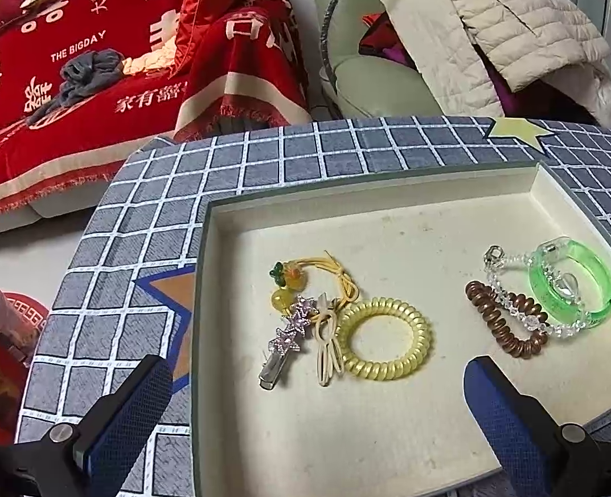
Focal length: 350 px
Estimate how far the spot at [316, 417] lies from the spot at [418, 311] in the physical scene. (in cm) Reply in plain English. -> A straight line from the spot at [418, 311] to the spot at [316, 417] would be 8.4 cm long.
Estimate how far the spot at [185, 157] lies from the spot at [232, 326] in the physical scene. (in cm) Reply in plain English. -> A straight line from the spot at [232, 326] to the spot at [185, 157] would be 23.7 cm long.
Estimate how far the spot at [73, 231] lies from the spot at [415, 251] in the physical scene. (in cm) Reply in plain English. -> A straight line from the spot at [415, 251] to the spot at [73, 231] would be 135.9 cm long.
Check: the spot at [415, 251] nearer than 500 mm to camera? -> yes
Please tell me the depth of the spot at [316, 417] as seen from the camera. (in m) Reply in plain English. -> The camera is separated from the spot at [316, 417] by 0.167 m.
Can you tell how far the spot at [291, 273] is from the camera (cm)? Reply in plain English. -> In this image, the depth of the spot at [291, 273] is roughly 22.0 cm.
